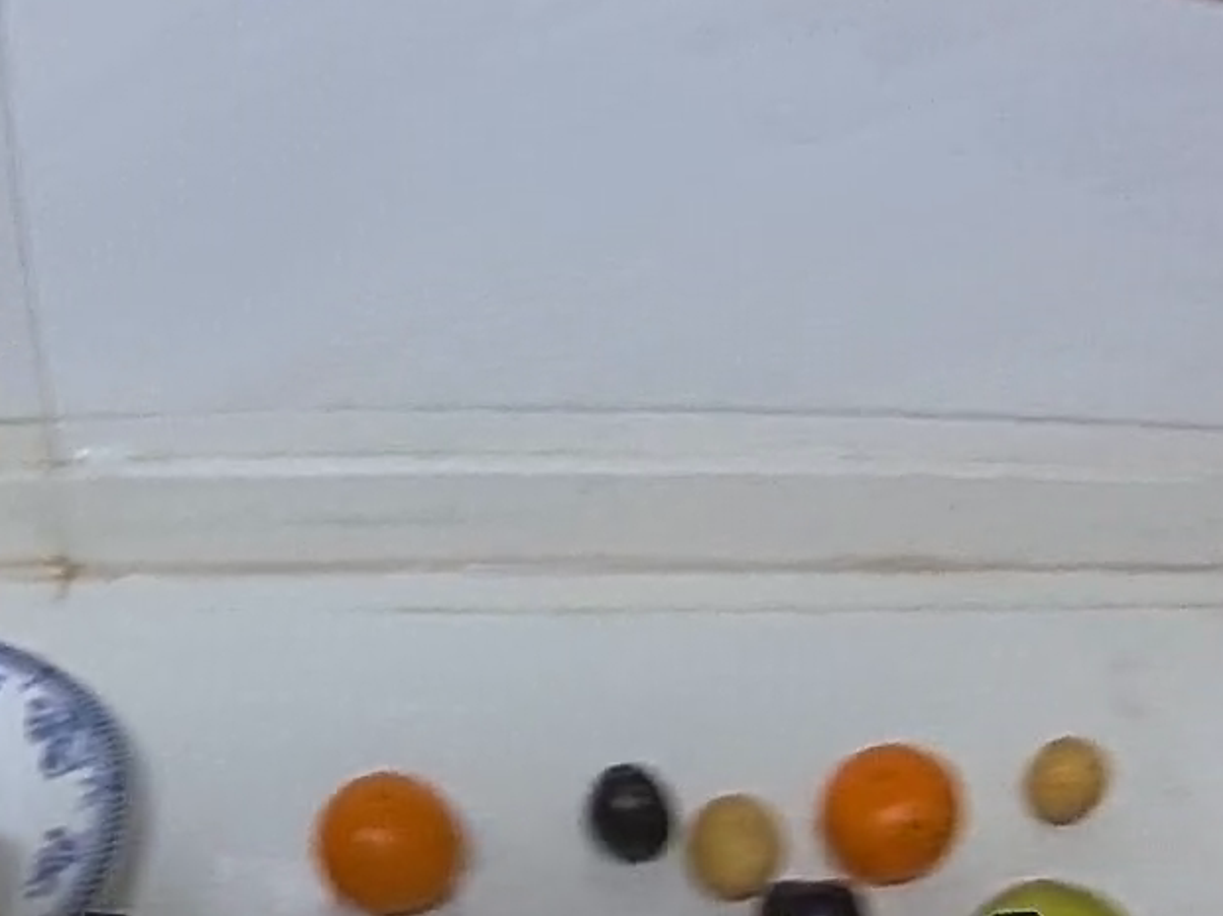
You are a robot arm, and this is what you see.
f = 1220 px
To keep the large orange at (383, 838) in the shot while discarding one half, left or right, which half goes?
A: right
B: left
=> A
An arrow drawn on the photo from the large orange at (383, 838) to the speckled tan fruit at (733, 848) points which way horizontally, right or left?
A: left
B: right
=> B
